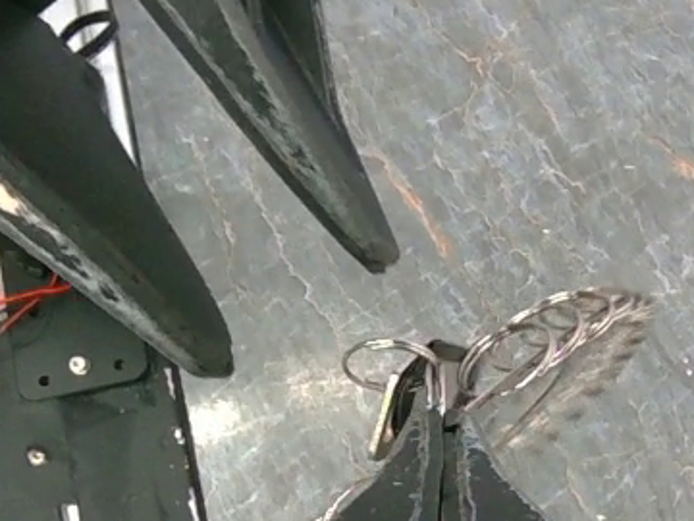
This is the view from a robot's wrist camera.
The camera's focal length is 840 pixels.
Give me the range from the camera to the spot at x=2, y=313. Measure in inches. 19.0
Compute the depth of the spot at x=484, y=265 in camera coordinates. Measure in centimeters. 49.9
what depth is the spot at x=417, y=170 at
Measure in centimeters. 52.1
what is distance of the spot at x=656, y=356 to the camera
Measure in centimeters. 47.8
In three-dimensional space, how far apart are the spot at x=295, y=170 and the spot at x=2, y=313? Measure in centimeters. 40.6
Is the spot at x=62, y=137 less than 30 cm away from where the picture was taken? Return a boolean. True
